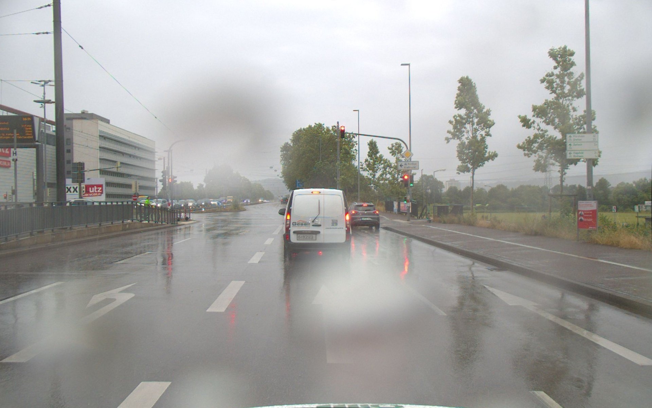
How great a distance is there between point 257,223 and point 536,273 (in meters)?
6.52

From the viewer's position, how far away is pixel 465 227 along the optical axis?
26609 mm

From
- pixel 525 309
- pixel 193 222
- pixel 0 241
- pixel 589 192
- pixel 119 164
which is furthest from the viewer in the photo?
pixel 119 164

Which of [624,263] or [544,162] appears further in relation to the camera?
[544,162]

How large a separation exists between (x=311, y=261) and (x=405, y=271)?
88.7 feet

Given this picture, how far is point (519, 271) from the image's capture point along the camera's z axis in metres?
11.9

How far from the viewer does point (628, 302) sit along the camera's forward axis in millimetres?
8297

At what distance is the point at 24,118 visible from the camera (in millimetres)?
17213

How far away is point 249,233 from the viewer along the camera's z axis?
13.6 metres

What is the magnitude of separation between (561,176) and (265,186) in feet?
44.7

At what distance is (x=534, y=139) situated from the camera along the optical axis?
21443 millimetres

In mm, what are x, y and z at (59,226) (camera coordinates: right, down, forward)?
(-9082, 815, 18349)

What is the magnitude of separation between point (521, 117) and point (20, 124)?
18.5m

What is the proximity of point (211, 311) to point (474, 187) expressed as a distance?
27.9 m

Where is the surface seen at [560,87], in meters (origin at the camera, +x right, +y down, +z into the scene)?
(9.28, -4.35, 22.16)

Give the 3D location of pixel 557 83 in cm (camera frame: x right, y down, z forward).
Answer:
(916, -450, 2222)

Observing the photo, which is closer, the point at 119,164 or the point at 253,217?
the point at 253,217

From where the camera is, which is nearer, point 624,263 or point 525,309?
point 525,309

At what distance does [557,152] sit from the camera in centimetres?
2183

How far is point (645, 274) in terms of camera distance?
10245 millimetres

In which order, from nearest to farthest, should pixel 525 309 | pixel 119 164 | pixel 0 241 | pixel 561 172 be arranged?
pixel 525 309 < pixel 0 241 < pixel 561 172 < pixel 119 164

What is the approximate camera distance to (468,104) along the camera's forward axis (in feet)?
108

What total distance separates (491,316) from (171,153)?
31161mm
